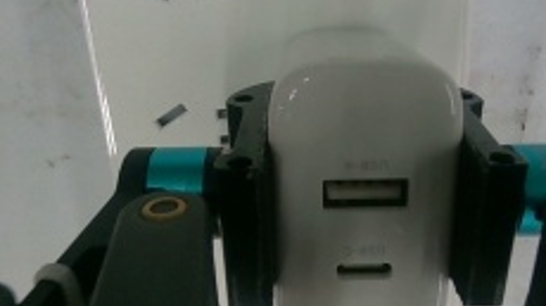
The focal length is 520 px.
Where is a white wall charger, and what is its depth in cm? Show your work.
Location: (366, 103)
Edge pixels: (278, 189), (452, 189)
Span in the image = 452 - 278 = 174 px
True span ≈ 3.0 cm
Depth = focal length * true span / span in the image = 520 * 3.0 / 174 = 9.0 cm
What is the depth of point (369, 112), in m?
0.084
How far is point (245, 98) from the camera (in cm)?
11.4
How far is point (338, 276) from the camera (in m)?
0.093
